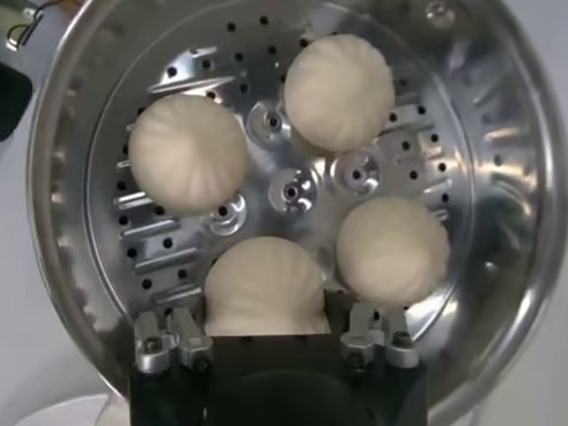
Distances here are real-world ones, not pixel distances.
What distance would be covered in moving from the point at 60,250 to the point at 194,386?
123 mm

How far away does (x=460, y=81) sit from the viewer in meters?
0.276

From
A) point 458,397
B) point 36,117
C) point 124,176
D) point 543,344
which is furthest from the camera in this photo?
point 543,344

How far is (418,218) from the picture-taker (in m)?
0.247

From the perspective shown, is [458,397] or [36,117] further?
[458,397]

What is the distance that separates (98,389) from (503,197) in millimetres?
404

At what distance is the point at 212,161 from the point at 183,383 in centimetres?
13.8

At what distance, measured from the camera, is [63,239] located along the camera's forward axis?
0.706ft

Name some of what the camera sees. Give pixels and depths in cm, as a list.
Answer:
- perforated tray (405,127): 29.2 cm

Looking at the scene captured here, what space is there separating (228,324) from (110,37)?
17.9 centimetres

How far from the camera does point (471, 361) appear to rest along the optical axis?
223 mm

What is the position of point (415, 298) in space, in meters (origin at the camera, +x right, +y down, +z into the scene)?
(0.081, 0.053, 0.241)

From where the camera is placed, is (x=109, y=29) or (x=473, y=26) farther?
(x=473, y=26)

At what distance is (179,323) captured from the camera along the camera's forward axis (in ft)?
0.515

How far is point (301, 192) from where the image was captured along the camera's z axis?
27.7cm

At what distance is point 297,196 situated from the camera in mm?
277

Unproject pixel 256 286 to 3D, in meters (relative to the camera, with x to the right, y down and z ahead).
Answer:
(-0.017, 0.044, 0.230)

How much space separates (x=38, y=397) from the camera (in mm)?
366
